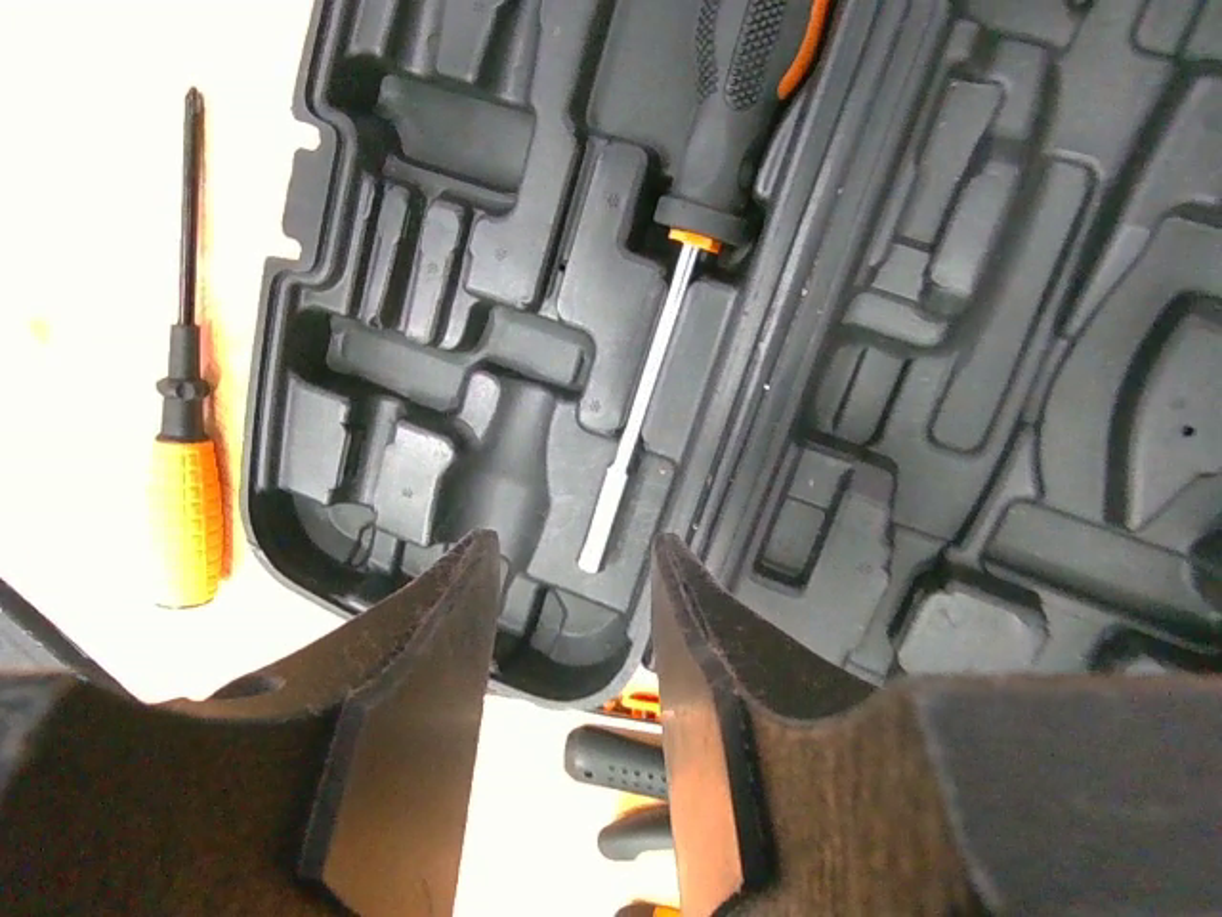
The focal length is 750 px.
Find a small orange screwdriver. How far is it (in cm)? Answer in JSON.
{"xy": [188, 514], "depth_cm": 27.3}
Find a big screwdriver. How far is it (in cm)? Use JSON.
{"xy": [753, 46], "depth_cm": 18.2}
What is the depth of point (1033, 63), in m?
0.176
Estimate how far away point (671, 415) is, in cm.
21.3
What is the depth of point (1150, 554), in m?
0.196
